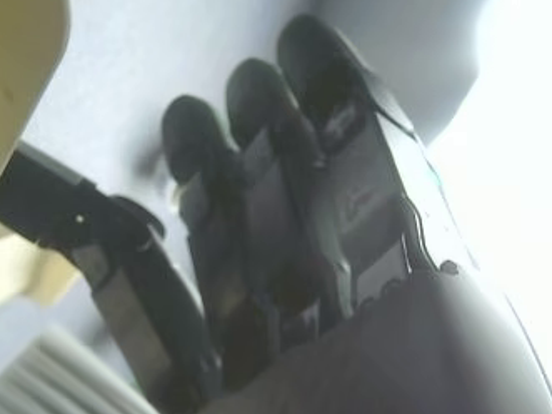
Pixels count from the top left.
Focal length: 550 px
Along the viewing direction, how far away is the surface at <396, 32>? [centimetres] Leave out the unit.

32.7

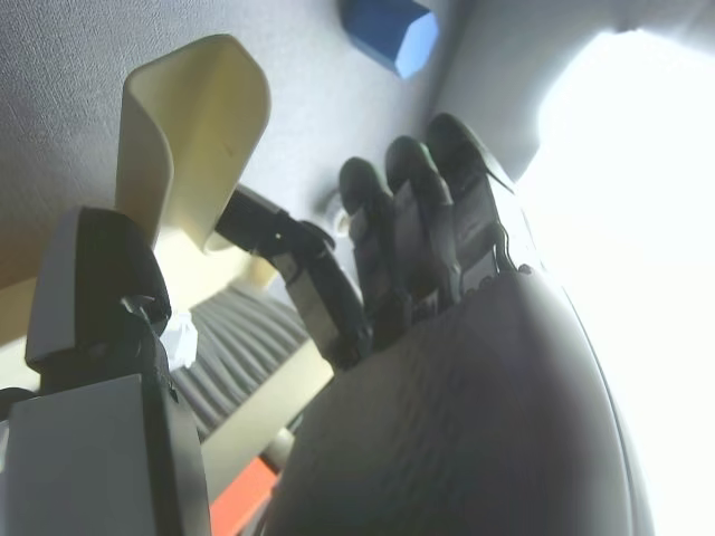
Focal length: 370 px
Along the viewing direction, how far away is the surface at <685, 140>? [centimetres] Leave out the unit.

21.6

